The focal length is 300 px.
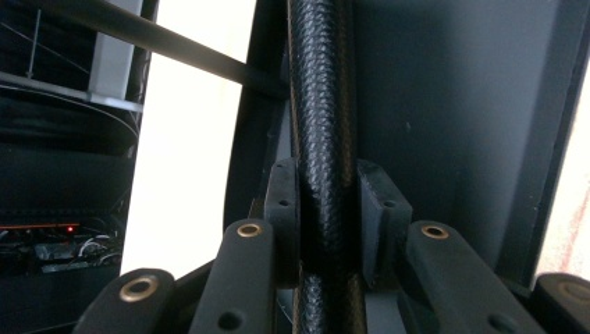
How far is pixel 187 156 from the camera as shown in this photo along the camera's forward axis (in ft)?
0.927

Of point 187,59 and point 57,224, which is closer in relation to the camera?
point 187,59

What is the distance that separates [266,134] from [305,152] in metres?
0.107

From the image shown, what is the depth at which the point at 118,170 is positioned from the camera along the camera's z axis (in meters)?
1.528

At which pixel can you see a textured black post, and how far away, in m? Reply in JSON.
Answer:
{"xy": [320, 125], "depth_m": 0.097}

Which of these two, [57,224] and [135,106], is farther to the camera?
[57,224]

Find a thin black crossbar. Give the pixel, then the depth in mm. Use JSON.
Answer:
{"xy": [173, 53], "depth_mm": 136}

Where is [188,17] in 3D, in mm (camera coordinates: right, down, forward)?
(-106, -149, 298)

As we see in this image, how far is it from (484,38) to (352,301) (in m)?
0.125

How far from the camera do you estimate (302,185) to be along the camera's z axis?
0.097 m

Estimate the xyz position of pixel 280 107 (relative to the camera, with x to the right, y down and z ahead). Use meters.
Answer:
(-0.010, -0.040, 0.201)

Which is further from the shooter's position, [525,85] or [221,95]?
[221,95]

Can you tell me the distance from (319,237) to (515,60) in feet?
0.366

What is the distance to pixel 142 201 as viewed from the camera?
0.334m

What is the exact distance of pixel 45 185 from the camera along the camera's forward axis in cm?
138.0

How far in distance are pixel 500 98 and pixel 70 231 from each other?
1.922 metres

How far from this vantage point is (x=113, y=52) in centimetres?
124.4

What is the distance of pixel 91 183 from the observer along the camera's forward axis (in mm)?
1489

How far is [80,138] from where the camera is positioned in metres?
1.486
